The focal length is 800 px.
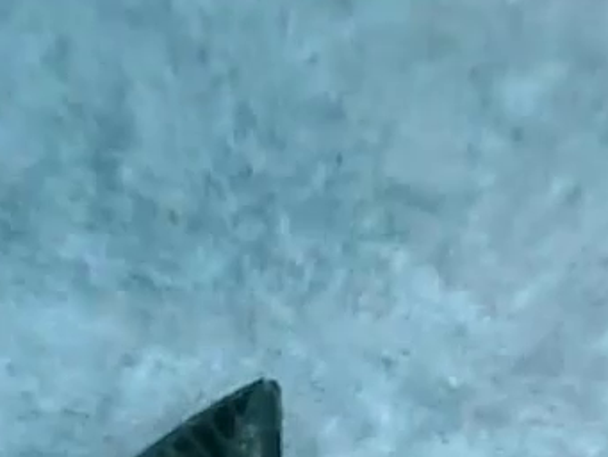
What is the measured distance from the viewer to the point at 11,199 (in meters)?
0.14

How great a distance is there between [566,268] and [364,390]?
0.04 m

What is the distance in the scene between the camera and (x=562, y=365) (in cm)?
14.1

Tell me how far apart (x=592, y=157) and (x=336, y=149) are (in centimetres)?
4.3

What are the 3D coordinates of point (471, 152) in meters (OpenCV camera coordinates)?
(0.028, -0.013, 0.133)

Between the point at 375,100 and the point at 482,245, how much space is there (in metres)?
0.03

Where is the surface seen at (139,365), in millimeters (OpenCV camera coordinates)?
(-29, 24, 141)

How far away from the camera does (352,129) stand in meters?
0.13

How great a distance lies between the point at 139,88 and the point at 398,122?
0.04m

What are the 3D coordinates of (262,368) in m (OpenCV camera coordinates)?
(-0.007, 0.025, 0.142)

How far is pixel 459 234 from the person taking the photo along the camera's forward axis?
0.14 meters

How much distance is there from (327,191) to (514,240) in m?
0.03

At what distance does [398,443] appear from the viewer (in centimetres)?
14.4

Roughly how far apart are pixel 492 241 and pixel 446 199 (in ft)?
0.04

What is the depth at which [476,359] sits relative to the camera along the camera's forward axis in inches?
5.54

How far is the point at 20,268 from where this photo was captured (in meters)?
0.14

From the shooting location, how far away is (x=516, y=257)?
0.449 ft

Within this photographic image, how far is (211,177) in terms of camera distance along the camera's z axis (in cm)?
13.4
